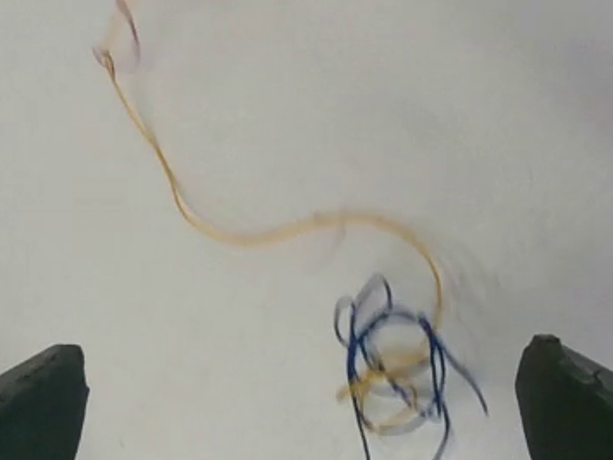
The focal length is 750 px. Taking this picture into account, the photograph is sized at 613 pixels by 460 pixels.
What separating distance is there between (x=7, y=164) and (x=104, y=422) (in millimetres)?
183

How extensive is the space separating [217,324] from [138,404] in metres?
0.077

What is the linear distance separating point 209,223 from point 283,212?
0.157 ft

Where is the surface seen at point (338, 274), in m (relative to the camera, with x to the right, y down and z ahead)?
(0.016, 0.024, 0.403)

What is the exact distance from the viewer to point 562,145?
1.175 feet

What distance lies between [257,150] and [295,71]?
4.8 centimetres

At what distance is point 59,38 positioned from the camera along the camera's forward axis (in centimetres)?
47.7

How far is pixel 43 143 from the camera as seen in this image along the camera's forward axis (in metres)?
0.482

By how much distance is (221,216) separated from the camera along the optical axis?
0.430 metres

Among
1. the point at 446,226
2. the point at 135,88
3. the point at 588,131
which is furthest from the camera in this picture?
the point at 135,88

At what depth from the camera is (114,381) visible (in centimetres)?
46.0

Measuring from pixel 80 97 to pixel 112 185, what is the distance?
0.061 metres

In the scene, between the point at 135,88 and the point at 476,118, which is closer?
the point at 476,118

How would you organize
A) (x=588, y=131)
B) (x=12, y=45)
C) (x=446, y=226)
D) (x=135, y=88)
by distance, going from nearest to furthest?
(x=588, y=131)
(x=446, y=226)
(x=135, y=88)
(x=12, y=45)

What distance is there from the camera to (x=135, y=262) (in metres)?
0.454

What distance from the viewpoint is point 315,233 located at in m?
0.407

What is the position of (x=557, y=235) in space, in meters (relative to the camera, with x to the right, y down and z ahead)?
(0.120, 0.002, 0.359)

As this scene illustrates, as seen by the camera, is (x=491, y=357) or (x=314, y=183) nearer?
(x=491, y=357)

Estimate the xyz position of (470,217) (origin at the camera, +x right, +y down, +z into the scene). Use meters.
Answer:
(0.082, -0.006, 0.375)

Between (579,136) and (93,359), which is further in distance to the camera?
(93,359)

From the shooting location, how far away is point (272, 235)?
418 mm

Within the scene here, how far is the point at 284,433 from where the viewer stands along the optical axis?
16.33 inches

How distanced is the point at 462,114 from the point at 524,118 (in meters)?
0.031
